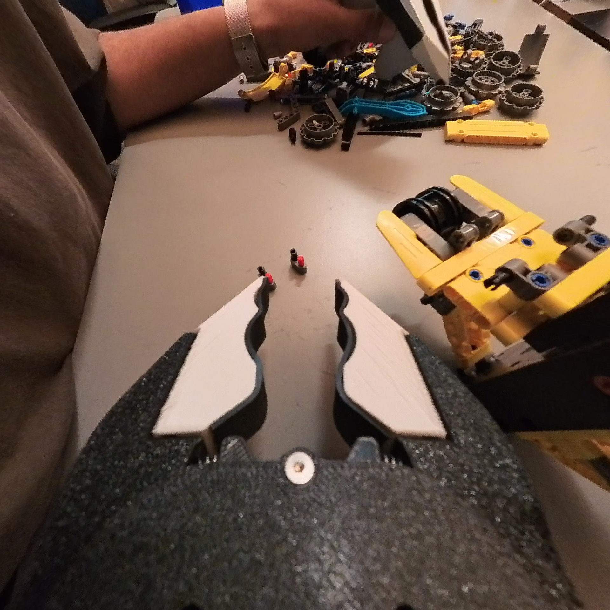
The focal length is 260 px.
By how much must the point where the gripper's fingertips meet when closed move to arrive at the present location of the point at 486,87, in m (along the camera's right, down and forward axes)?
(0.191, -0.214, 0.116)

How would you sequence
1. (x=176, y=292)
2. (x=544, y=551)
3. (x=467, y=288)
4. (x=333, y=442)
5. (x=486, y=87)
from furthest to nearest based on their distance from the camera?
1. (x=486, y=87)
2. (x=176, y=292)
3. (x=333, y=442)
4. (x=467, y=288)
5. (x=544, y=551)

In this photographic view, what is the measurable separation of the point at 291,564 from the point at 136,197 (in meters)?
0.30

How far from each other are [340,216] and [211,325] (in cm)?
16.5

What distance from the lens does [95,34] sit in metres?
0.27

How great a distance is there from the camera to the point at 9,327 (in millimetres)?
149

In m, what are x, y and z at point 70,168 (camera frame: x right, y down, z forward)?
(-0.201, -0.117, 0.220)

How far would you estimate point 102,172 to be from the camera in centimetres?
24.8

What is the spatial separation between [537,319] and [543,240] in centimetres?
4.4

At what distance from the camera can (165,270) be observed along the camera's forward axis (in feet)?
0.69

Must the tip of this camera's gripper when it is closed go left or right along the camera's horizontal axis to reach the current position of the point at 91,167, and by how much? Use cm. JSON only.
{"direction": "left", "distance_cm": 19.8}

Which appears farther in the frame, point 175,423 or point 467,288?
point 467,288

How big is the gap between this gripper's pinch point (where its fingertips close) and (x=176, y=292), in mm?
111

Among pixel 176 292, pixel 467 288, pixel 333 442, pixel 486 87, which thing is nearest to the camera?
pixel 467 288

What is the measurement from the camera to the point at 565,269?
0.310 feet

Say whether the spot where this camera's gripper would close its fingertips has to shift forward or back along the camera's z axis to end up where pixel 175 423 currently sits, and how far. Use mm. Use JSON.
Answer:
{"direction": "back", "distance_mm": 89}

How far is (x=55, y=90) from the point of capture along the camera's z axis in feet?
0.66

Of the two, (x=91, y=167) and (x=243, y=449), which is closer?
(x=243, y=449)

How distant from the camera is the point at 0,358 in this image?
14.1cm

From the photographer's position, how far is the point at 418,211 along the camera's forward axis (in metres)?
0.13

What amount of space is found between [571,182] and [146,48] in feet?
1.40

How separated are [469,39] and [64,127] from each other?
0.45 meters

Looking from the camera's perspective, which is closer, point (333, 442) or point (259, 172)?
point (333, 442)

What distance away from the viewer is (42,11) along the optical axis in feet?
0.66

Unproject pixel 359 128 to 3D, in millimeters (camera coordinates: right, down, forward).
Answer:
(58, -190, 275)

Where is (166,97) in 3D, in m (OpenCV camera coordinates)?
(-0.157, -0.234, 0.288)

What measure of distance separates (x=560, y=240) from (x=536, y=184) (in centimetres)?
17.9
